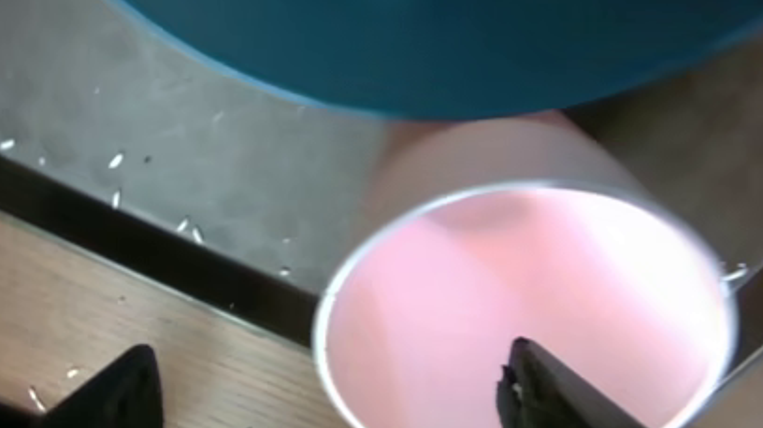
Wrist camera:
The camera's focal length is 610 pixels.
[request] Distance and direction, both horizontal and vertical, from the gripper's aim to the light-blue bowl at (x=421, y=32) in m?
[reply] right by 0.02; up by 0.04
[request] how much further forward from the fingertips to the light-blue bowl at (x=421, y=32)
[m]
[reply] 0.08
